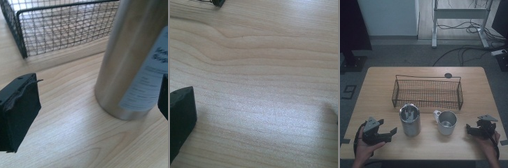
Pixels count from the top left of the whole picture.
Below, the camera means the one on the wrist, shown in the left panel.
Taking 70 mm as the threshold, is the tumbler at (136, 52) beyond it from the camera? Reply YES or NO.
YES.
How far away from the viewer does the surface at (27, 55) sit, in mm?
243 mm, roughly.
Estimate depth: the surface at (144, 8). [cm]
About 10.4 cm.
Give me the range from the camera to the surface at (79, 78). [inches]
9.5 in from the camera.
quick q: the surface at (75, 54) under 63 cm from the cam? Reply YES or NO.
YES.
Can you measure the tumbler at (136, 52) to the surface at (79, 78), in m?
Approximately 0.126 m.
